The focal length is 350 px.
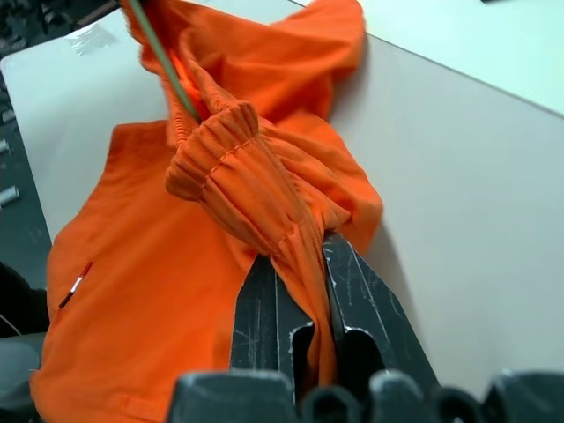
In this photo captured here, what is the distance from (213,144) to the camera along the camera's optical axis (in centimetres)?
7.3

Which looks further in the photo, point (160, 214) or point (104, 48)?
point (104, 48)

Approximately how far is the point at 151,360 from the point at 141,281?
52 mm

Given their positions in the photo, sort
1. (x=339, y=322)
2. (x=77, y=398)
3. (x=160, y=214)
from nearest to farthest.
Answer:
(x=339, y=322)
(x=77, y=398)
(x=160, y=214)

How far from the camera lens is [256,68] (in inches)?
11.11

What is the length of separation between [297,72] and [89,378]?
0.825 feet

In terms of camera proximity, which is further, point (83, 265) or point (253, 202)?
point (83, 265)

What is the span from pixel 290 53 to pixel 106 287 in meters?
0.229

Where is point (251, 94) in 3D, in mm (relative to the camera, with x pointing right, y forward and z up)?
(-21, 282, 93)

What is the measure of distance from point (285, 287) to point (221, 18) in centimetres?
27.0

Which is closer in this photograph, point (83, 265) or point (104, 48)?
point (83, 265)

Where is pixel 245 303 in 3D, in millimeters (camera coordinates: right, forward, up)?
(-6, 64, -17)

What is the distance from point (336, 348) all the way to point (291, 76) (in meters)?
0.256

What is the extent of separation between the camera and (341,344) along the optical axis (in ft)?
0.196

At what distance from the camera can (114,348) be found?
0.191 metres

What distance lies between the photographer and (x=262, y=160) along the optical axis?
0.245 feet

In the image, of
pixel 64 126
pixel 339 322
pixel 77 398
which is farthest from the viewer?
pixel 64 126

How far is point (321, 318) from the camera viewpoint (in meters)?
0.062

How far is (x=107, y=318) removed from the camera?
20.4cm

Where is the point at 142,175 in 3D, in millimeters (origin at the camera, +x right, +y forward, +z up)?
(-107, 276, 27)

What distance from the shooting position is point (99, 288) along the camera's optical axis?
216 millimetres

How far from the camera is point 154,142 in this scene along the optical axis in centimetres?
29.1

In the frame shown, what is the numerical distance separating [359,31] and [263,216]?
0.322m
